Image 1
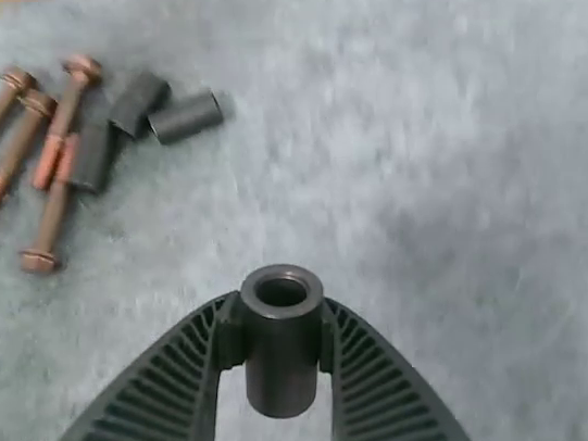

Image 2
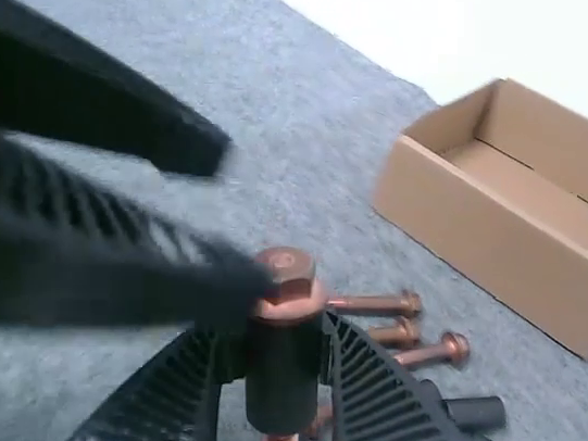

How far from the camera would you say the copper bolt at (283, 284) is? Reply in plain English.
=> By my estimate, the copper bolt at (283, 284) is 4.2 in from the camera.
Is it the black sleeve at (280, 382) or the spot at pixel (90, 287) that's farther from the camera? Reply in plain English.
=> Between the black sleeve at (280, 382) and the spot at pixel (90, 287), the greater distance from the camera belongs to the black sleeve at (280, 382).
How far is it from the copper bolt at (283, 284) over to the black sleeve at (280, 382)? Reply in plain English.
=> A string stretched from the copper bolt at (283, 284) to the black sleeve at (280, 382) would measure 1.1 in.
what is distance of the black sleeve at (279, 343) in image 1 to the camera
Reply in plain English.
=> By my estimate, the black sleeve at (279, 343) in image 1 is 4.6 in from the camera.
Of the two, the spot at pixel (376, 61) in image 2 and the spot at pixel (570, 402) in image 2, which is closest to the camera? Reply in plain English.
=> Between the spot at pixel (376, 61) in image 2 and the spot at pixel (570, 402) in image 2, the one more in the foreground is the spot at pixel (570, 402) in image 2.
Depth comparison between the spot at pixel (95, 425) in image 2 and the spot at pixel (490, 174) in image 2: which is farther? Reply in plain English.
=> Between the spot at pixel (95, 425) in image 2 and the spot at pixel (490, 174) in image 2, the more distant from the lens is the spot at pixel (490, 174) in image 2.
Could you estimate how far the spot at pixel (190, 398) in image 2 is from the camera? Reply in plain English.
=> The estimated depth of the spot at pixel (190, 398) in image 2 from the camera is 3.6 in.
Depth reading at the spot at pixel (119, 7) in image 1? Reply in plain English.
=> The spot at pixel (119, 7) in image 1 sits 11.4 in from the camera.
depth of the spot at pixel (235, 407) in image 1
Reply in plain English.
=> The camera is separated from the spot at pixel (235, 407) in image 1 by 8.5 in.
